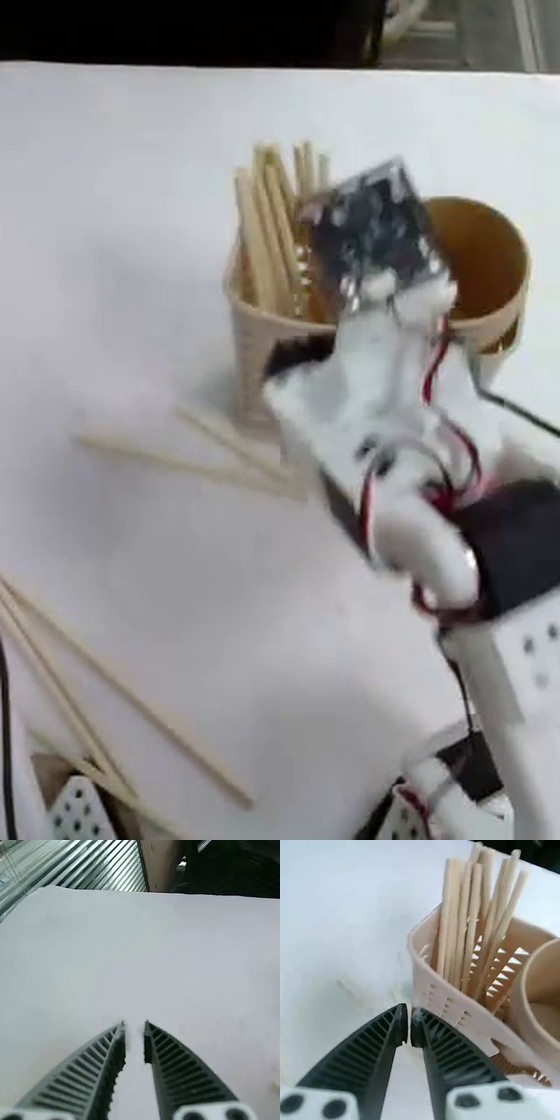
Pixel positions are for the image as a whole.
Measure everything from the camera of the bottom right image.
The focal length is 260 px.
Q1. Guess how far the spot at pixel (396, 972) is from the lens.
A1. 350mm.

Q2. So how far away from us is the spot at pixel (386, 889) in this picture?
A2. 418mm.

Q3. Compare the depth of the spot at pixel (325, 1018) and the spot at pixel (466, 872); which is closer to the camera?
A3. The spot at pixel (466, 872).

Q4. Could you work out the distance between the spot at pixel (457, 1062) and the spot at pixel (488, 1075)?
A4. 12mm.

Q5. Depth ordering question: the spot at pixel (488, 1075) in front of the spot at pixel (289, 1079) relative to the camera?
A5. Yes.

